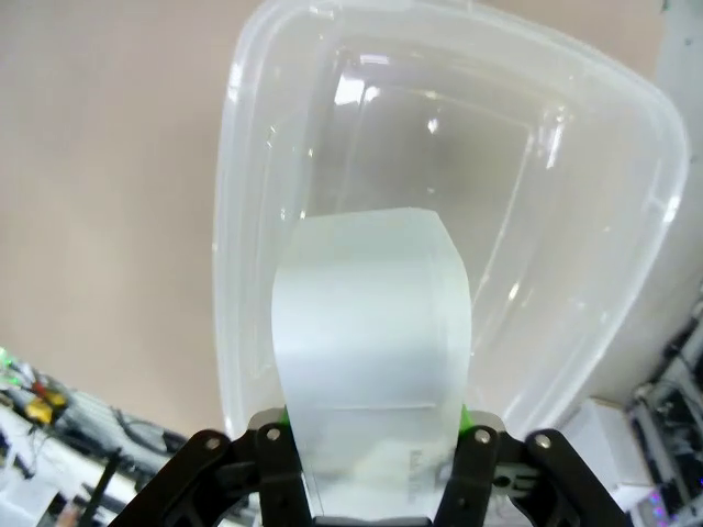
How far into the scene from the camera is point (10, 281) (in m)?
0.381

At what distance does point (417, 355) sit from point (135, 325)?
1.237ft

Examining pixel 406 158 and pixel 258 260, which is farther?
pixel 406 158

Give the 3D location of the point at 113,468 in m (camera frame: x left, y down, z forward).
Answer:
(0.528, 0.435, 0.697)

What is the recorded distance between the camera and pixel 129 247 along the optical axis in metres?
0.324

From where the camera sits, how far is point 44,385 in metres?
0.733

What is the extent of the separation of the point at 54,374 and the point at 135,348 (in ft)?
0.749

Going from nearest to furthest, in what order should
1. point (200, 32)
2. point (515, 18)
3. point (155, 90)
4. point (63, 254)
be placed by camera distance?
point (515, 18)
point (200, 32)
point (155, 90)
point (63, 254)

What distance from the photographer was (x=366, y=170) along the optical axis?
0.264m

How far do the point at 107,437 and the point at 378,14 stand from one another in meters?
1.032

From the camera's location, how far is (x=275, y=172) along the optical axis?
21.9 cm

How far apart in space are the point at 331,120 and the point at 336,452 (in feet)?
0.678

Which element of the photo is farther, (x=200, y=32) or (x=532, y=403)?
(x=532, y=403)

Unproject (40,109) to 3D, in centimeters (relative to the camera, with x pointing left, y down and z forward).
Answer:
(28.4, -14.8, 26.1)

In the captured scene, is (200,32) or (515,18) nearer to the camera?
(515,18)

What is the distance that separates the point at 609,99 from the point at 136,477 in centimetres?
107.8

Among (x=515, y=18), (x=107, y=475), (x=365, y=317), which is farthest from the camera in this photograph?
(x=107, y=475)

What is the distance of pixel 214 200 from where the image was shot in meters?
0.289

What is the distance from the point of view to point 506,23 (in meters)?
0.122

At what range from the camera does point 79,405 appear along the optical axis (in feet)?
2.442

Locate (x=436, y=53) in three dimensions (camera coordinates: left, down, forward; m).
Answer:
(-0.051, -0.133, 0.215)

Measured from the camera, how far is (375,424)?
0.095 metres

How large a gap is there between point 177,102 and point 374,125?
144 millimetres
